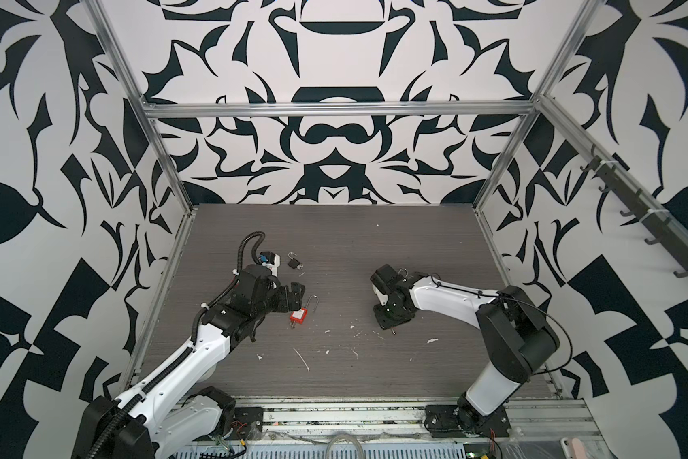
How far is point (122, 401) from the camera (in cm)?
42.2
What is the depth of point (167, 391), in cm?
44.9
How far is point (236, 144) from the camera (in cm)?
108.1
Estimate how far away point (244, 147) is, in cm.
109.5
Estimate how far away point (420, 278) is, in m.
0.683
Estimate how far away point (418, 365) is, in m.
0.853
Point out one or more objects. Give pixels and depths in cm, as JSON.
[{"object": "pink small device", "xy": [574, 449], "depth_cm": 68.9}, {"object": "small black padlock", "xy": [293, 263], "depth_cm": 106.6}, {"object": "green lit circuit board", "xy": [480, 457], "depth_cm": 71.5}]
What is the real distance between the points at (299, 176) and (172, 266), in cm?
56.8
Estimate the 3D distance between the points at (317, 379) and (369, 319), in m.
0.233
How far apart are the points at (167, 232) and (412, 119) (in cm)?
96.7
